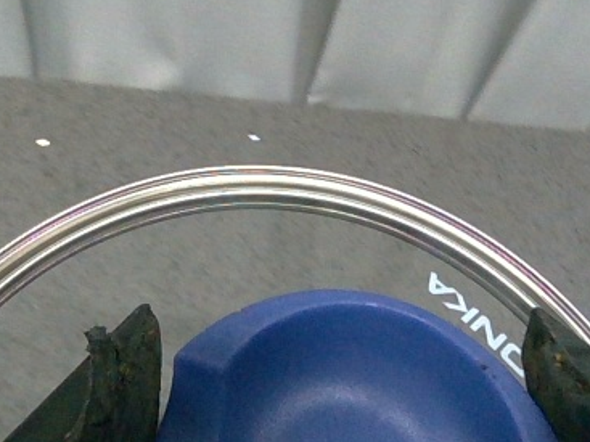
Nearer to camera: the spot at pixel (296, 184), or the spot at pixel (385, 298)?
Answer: The spot at pixel (385, 298).
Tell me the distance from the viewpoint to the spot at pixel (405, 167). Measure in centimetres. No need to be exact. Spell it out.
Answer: Forty-four centimetres.
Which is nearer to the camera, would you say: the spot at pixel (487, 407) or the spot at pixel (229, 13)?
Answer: The spot at pixel (487, 407).
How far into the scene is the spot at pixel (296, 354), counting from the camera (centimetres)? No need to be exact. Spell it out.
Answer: Nine centimetres.
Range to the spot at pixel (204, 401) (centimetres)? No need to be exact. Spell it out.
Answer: Eight centimetres.
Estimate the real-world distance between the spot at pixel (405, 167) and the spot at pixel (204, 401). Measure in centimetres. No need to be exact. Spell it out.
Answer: Thirty-eight centimetres.
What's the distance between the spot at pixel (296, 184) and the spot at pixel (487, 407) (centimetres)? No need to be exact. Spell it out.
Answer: Eight centimetres.
